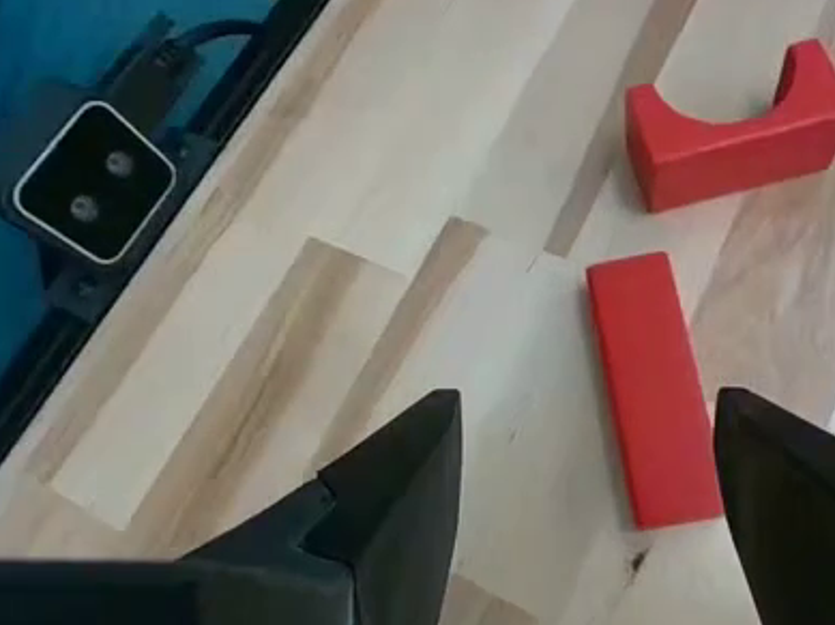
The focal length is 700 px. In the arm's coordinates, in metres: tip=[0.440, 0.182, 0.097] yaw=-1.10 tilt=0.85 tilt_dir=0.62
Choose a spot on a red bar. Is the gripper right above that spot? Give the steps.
Red bar: at (653, 417)
Going straight down, the gripper lands at: (611, 524)
Error right in the picture ~ 0.013 m
Error up in the picture ~ 0.024 m
Picture right, in the arm's axes = (cos(yaw), sin(yaw)) = (cos(-1.10), sin(-1.10)) = (0.454, -0.891)
Picture up, in the arm's axes = (-sin(yaw), cos(yaw)) = (0.891, 0.454)
Move = error right * picture right + error up * picture up = 0.013 * (0.454, -0.891) + 0.024 * (0.891, 0.454) = (0.027, -0.001) m
Target = tip + move = (0.440, 0.182) + (0.027, -0.001) = (0.467, 0.181) m
Length of the move = sqrt(0.027**2 + (-0.001)**2) = 0.027 m
Lined up (within 0.02 m)? 0.027 >= 0.02, so no
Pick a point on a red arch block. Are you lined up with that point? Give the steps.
Red arch block: at (739, 127)
Going straight down, the gripper lands at: (611, 524)
Error right in the picture ~ 0.044 m
Error up in the picture ~ 0.103 m
Picture right, in the arm's axes = (cos(yaw), sin(yaw)) = (cos(-1.10), sin(-1.10)) = (0.454, -0.891)
Picture up, in the arm's axes = (-sin(yaw), cos(yaw)) = (0.891, 0.454)
Move = error right * picture right + error up * picture up = 0.044 * (0.454, -0.891) + 0.103 * (0.891, 0.454) = (0.112, 0.008) m
Target = tip + move = (0.440, 0.182) + (0.112, 0.008) = (0.552, 0.190) m
Length of the move = sqrt(0.112**2 + 0.008**2) = 0.112 m
Lined up (within 0.02 m)? 0.112 >= 0.02, so no
